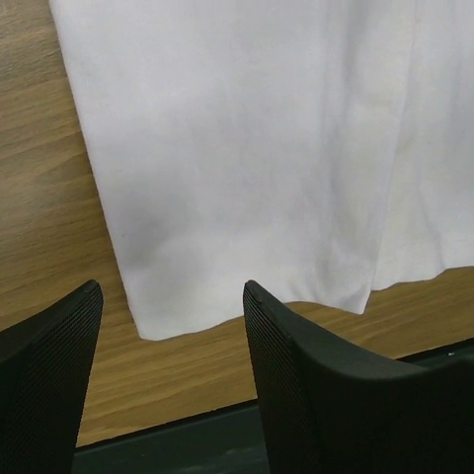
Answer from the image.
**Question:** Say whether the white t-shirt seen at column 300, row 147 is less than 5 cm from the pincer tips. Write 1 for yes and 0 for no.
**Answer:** 0

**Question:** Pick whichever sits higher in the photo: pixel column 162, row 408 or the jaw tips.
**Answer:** the jaw tips

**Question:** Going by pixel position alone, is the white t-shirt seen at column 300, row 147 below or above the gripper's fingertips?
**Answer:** above

